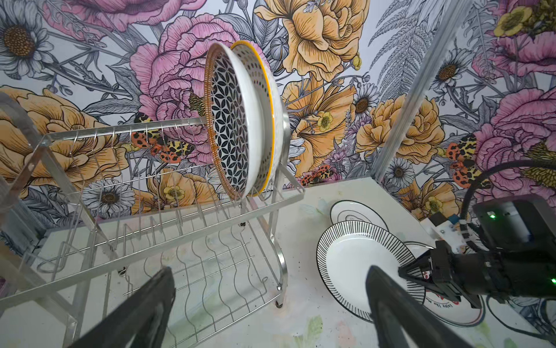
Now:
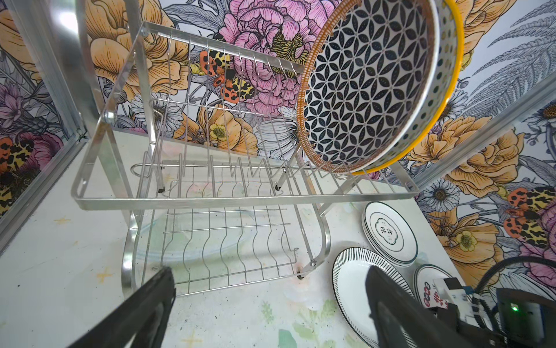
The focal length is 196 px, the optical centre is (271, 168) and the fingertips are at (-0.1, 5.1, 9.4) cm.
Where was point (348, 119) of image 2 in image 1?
[244, 150]
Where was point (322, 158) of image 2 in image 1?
[235, 189]
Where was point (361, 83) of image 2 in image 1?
[241, 119]
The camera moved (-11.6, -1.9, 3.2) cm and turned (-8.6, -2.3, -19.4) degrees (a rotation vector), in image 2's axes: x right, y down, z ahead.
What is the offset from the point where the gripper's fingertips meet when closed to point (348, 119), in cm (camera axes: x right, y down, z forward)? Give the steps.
Match in image 1: (244, 150)
Lens distortion: small
With the camera's turn undone = (244, 150) rotated by (8.6, 2.3, 19.4) degrees = (264, 113)
Parallax in x = 264 - 348 = -84 px
Pixels from centre = 264 - 271 = -7 px
Depth = (focal length * move right - pixels from centre * move ahead) / parallax = (196 * (-11.6) - (-7) * 3.2) / (-84) = (-2273.6 - (-22.4)) / (-84) = -2251.2 / (-84) = 26.8 cm
Right of the camera ≈ 10.6 cm
Down from the camera ≈ -6.2 cm
Offset = (right, down, depth) - fingertips = (10.6, -6.2, 26.8) - (-0.1, 5.1, 9.4) = (10.7, -11.3, 17.4) cm
If I closed now, would that point be between the fingertips? no
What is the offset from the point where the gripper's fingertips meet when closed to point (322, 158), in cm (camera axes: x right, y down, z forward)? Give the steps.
Match in image 1: (235, 189)
Lens distortion: small
With the camera's turn undone = (235, 189) rotated by (8.6, 2.3, 19.4) degrees = (243, 148)
Parallax in x = 243 - 322 = -79 px
Pixels from centre = 243 - 271 = -28 px
Depth = (focal length * move right - pixels from centre * move ahead) / parallax = (196 * (-11.6) - (-28) * 3.2) / (-79) = (-2273.6 - (-89.6)) / (-79) = -2184 / (-79) = 27.6 cm
Right of the camera = (x - centre x) * depth / focal length = (322 - 271) * 27.6 / 196 = 7.2 cm
Down from the camera = (y - centre y) * depth / focal length = (158 - 168) * 27.6 / 196 = -1.4 cm
Offset = (right, down, depth) - fingertips = (7.2, -1.4, 27.6) - (-0.1, 5.1, 9.4) = (7.3, -6.5, 18.2) cm
If I closed now, would that point be between the fingertips? no
